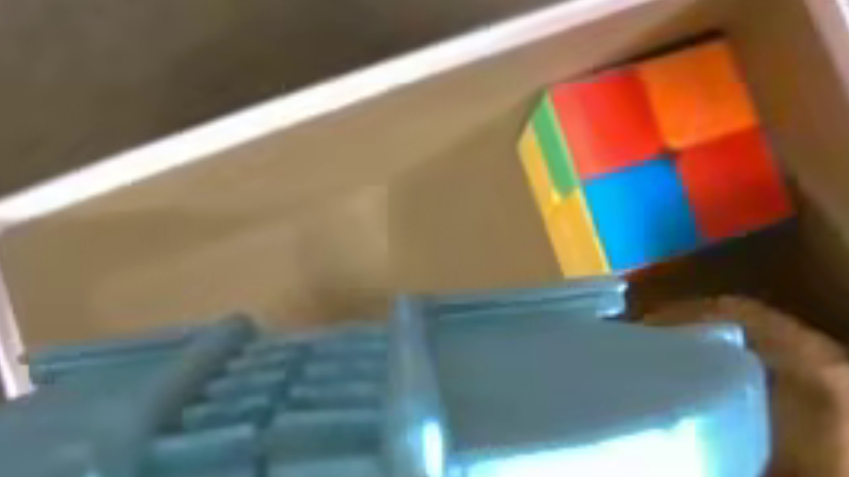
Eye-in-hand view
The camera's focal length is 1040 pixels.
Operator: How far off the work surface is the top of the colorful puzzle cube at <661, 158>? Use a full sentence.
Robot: Measured up from the work surface, the highest point of the colorful puzzle cube at <661, 158> is at 2.1 inches.
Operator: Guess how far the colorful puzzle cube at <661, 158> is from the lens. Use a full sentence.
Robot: By my estimate, the colorful puzzle cube at <661, 158> is 10.1 inches from the camera.
